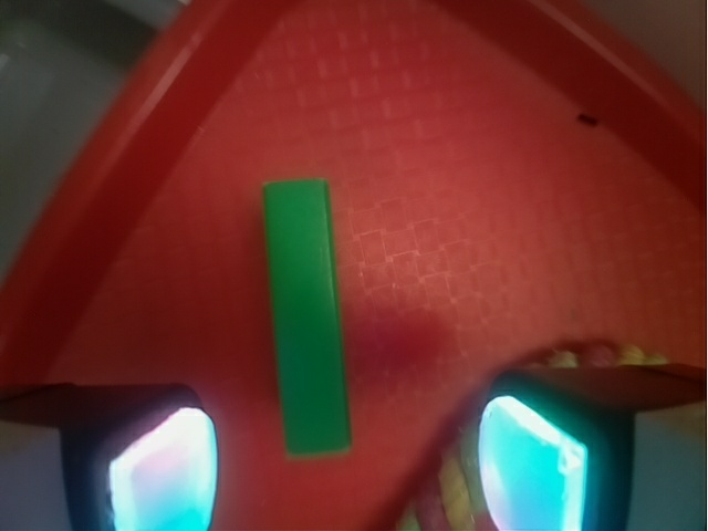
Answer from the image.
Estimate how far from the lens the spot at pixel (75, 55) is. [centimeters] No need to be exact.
11 cm.
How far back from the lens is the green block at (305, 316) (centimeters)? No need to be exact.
8 cm.
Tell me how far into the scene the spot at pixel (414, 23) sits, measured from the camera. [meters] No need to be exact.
0.11 m.
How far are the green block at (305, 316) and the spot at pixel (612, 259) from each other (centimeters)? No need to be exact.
10 cm.
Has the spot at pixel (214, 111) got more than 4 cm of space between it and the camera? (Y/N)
Y.
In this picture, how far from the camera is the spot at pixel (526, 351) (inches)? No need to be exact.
4 in.
